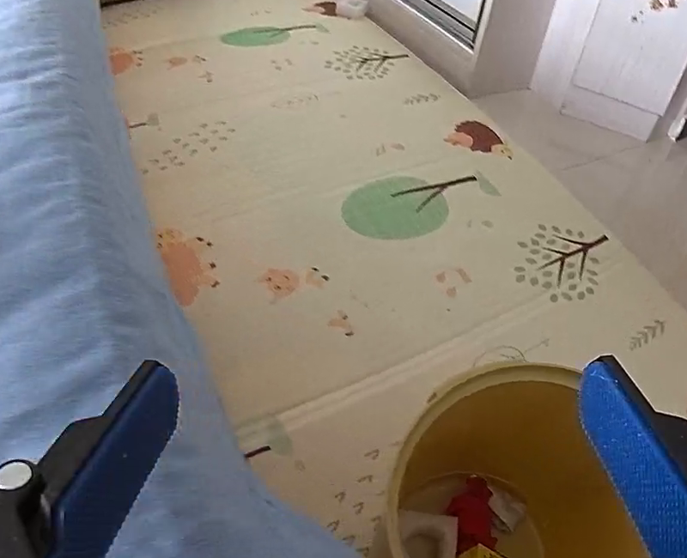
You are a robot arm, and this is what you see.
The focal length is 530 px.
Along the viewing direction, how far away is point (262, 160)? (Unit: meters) Estimated at 1.029 m.
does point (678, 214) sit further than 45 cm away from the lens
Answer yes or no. Yes.
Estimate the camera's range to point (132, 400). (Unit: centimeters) It's roughly 9.9 cm from the lens.
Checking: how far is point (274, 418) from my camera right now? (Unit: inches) The camera is 27.5 in from point (274, 418).
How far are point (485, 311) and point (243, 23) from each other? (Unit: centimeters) They're about 113.1 cm apart.
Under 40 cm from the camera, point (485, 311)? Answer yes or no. No.
